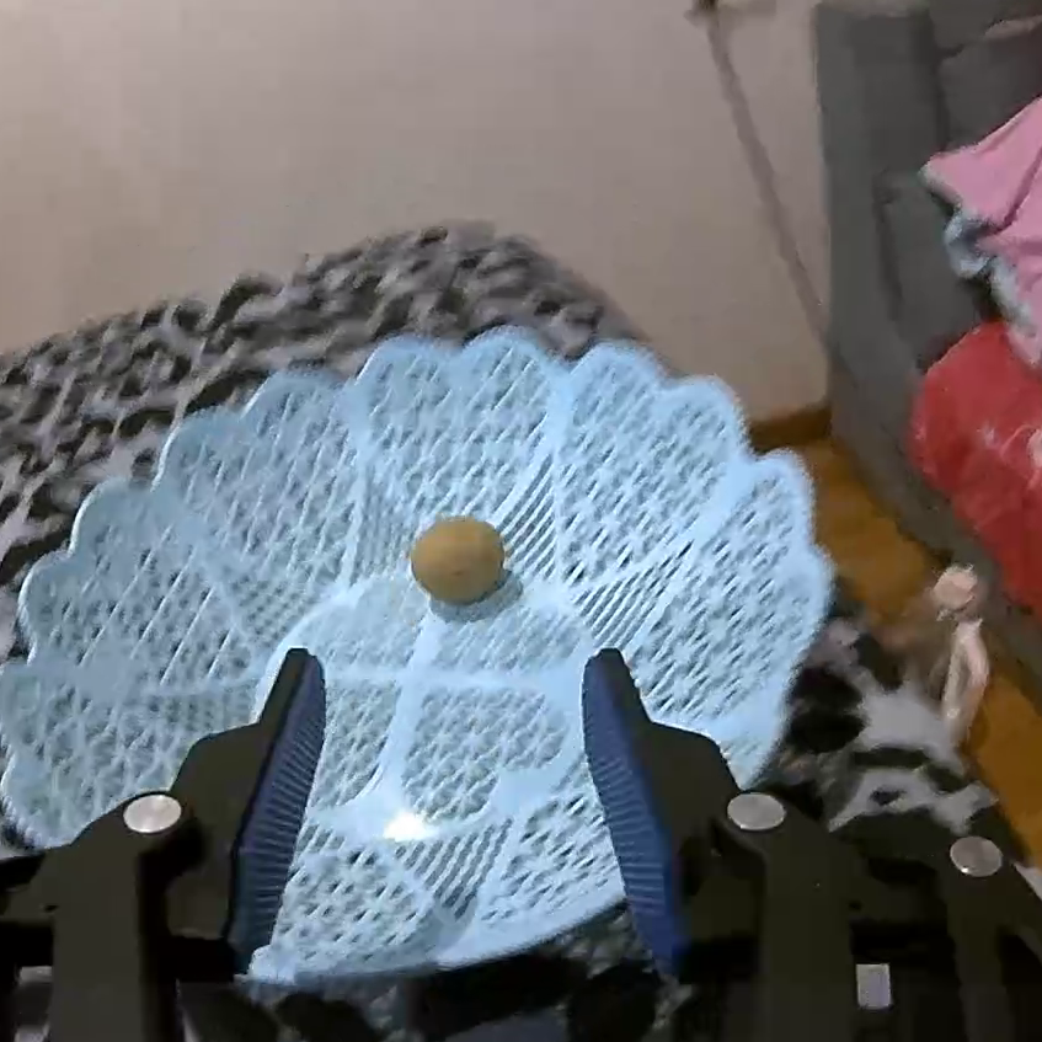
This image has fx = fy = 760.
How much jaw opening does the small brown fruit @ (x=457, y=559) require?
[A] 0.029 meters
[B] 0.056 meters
[A] 0.029 meters
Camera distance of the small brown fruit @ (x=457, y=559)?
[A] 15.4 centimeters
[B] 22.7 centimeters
[B] 22.7 centimeters
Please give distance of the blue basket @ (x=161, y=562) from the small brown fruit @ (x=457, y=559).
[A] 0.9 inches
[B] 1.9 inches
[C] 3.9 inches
[C] 3.9 inches
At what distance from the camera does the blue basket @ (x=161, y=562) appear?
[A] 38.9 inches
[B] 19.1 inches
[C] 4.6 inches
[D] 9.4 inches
[D] 9.4 inches
